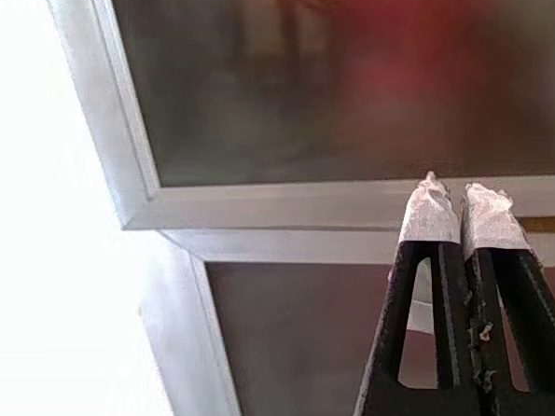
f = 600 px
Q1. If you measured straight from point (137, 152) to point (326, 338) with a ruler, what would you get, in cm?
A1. 22.1 cm

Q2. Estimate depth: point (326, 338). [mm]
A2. 534 mm

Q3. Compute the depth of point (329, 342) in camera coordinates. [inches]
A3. 21.1 in

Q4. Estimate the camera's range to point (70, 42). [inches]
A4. 16.4 in

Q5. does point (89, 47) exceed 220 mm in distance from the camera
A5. yes

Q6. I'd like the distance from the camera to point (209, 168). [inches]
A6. 18.0 in

